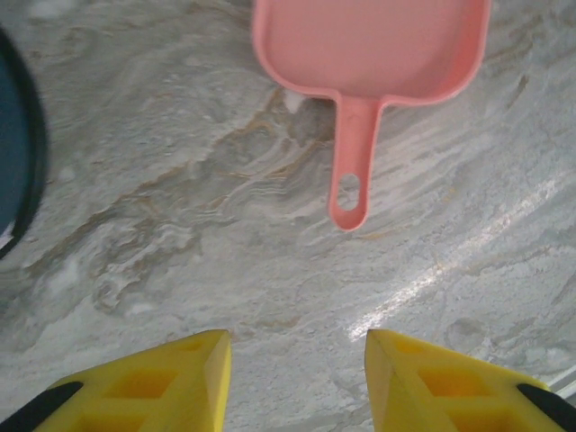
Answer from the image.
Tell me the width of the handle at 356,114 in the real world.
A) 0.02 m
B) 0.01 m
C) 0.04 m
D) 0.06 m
A
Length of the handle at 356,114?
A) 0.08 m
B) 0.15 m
A
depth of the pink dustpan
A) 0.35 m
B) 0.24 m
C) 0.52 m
B
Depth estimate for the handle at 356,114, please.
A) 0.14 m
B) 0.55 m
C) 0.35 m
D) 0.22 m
D
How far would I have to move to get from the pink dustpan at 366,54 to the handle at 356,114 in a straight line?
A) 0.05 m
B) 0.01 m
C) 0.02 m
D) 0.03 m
A
